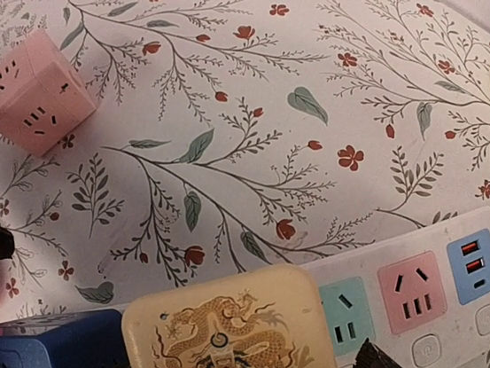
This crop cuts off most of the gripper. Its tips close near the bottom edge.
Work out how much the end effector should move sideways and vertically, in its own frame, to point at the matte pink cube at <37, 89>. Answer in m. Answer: Left by 0.129 m, up by 0.093 m.
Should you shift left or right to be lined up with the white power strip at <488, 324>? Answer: Right.
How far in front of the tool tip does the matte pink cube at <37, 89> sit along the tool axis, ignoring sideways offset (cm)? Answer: 9.7 cm.
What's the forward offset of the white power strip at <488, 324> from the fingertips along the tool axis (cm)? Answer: 1.9 cm.
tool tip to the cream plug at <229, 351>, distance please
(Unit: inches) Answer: 1.1 in.
